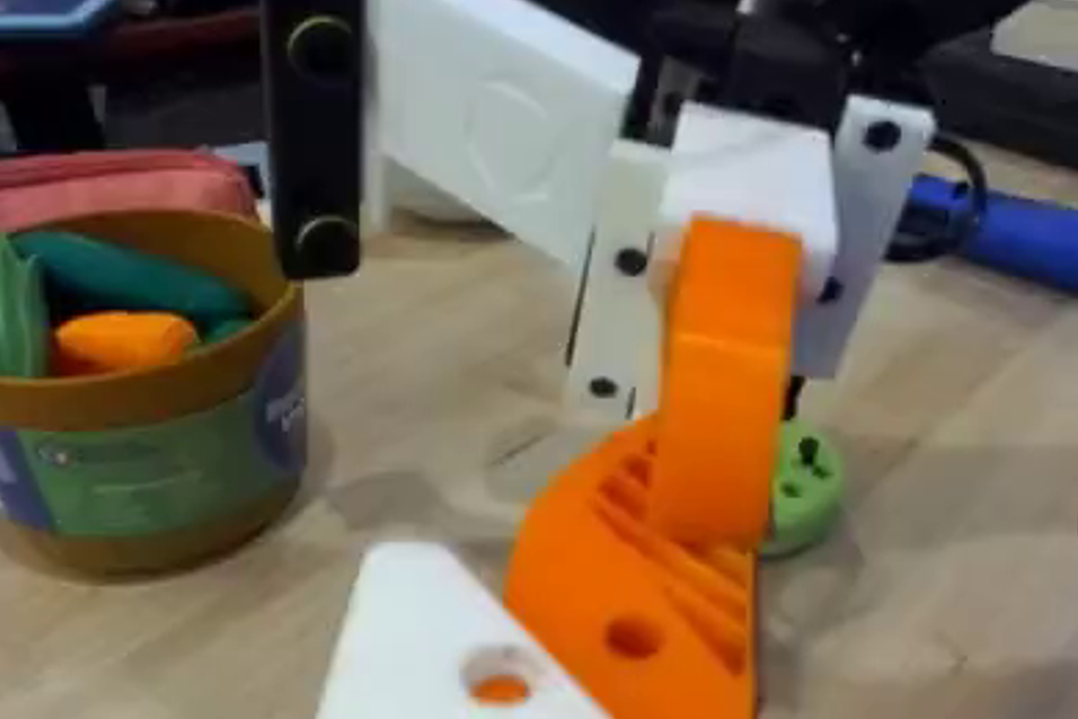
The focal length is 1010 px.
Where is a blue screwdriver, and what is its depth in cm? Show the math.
Location: (1057, 244)
Endpoints: (1034, 281), (1048, 202)
Span in pixels = √((1048 - 1034)² + (281 - 202)²) = 80 px
Real span ≈ 4.7 cm
Depth = focal length × real span / span in pixels = 1010 × 4.7 / 80 = 59.3 cm
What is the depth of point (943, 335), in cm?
56.7
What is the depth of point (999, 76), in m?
0.781
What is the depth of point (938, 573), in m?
0.412
